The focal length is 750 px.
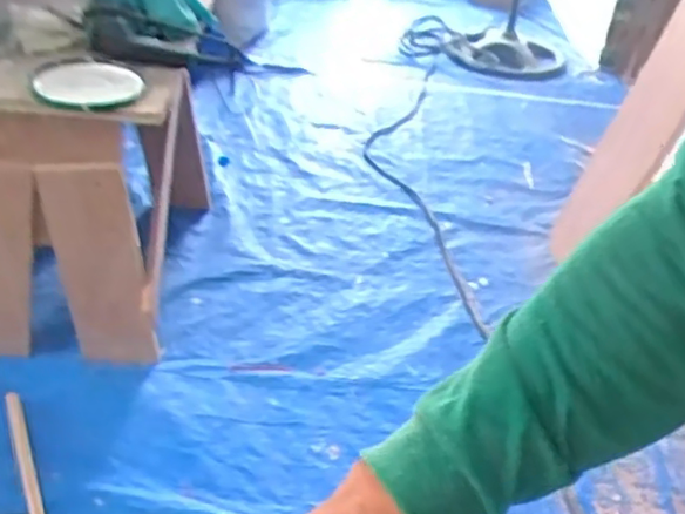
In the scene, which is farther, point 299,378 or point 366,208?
point 366,208

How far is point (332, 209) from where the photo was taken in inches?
75.78

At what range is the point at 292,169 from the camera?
2.044 metres

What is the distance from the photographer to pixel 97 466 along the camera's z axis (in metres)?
1.209

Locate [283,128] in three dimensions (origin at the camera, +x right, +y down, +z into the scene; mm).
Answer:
(-176, -382, 2228)

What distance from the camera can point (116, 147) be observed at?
1.151 metres

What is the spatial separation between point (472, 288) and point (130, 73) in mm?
910

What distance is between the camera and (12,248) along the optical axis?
1226mm

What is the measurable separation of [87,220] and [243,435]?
0.455 meters

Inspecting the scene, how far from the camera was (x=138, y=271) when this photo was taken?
1.342 m

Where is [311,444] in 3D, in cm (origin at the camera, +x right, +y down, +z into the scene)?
(-5.4, 32.8, 131.4)

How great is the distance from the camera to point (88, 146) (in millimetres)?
1143

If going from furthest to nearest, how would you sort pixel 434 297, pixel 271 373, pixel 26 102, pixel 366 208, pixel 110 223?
pixel 366 208 > pixel 434 297 > pixel 271 373 > pixel 110 223 > pixel 26 102

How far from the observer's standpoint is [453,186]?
213.8 cm

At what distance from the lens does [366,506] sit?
344 millimetres

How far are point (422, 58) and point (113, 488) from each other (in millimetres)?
2100

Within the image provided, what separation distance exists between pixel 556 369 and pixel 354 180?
169.3 cm

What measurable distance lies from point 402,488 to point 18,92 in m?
0.961

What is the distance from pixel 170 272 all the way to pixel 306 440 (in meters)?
0.502

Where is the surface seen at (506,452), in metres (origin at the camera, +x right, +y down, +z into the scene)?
(0.075, 0.089, 0.340)

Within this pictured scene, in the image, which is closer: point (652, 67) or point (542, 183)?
point (652, 67)

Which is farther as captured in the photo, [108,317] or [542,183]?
[542,183]

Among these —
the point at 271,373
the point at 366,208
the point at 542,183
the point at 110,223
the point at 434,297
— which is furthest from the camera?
the point at 542,183
